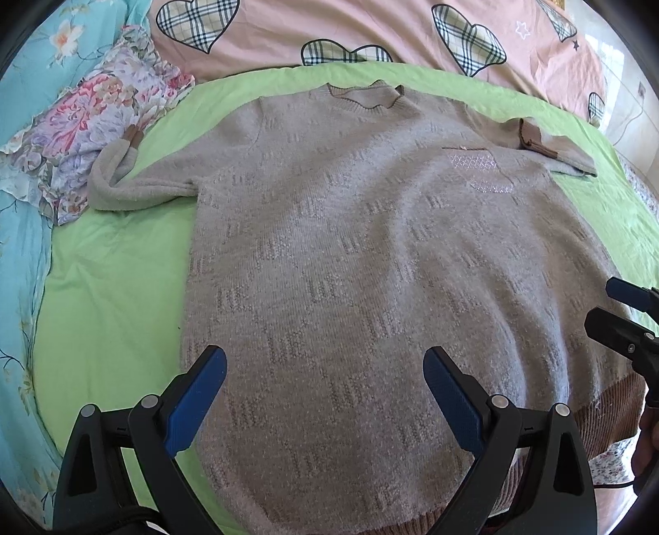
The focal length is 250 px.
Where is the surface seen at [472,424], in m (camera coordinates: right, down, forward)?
(0.047, 0.048, 0.061)

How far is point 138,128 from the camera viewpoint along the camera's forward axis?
33.6cm

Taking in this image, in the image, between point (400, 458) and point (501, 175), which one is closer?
point (400, 458)

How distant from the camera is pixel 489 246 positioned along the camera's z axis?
19.6 cm

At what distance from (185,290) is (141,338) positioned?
57mm

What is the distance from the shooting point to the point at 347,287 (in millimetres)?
175

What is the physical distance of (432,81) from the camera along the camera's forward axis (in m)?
0.38

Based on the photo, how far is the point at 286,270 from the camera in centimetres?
18.2

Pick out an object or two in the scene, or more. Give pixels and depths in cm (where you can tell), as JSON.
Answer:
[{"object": "sweater", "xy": [370, 268], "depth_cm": 18.3}, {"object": "bed", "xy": [103, 296]}]

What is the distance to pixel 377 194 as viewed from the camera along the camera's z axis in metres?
0.23

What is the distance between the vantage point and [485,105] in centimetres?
35.8

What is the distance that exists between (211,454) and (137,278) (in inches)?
6.63

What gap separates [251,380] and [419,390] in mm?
104

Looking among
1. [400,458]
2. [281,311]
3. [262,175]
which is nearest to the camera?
[400,458]

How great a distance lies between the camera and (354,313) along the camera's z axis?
165mm

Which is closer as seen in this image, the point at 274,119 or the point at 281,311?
the point at 281,311

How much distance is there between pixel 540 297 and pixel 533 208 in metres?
0.14

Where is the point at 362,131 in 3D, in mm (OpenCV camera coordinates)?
(47, -182, 280)
